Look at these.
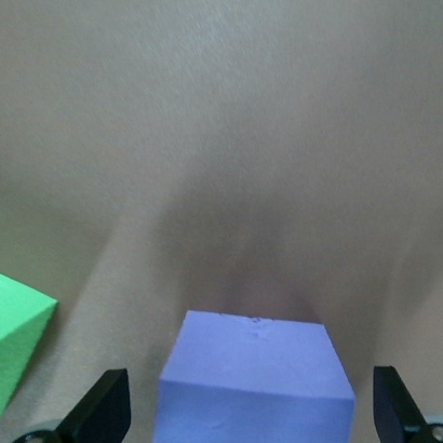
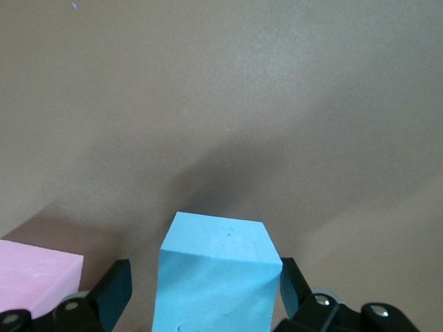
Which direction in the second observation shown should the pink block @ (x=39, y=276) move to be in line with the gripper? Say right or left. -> right
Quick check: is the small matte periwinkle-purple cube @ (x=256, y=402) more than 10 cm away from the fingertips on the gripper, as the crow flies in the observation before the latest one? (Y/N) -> N
